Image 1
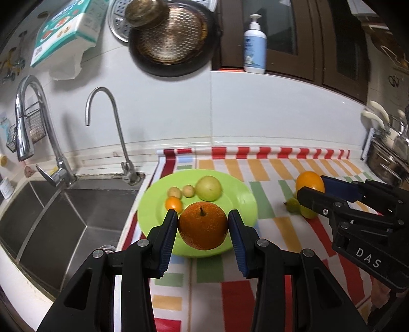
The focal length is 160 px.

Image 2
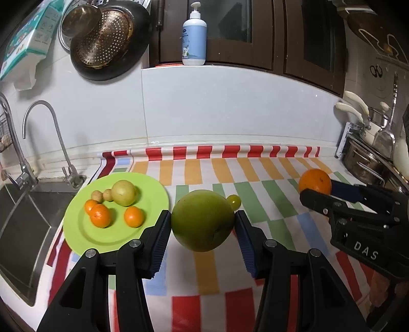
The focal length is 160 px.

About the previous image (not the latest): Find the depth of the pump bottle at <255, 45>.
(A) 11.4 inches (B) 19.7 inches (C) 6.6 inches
A
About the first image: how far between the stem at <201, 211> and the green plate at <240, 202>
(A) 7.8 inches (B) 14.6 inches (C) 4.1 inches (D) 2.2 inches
A
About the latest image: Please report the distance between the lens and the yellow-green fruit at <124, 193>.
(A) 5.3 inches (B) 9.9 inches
B
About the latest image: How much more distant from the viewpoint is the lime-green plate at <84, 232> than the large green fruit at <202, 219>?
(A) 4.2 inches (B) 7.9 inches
A
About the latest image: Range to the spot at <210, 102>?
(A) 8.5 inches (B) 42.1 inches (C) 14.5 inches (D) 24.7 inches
C
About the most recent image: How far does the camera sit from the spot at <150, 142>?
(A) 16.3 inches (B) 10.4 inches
A
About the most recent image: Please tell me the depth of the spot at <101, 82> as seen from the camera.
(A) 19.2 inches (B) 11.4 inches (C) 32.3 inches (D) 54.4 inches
B
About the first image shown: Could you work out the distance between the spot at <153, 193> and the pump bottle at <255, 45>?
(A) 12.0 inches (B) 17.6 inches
B
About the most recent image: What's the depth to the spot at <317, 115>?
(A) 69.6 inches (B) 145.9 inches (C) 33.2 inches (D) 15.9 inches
D
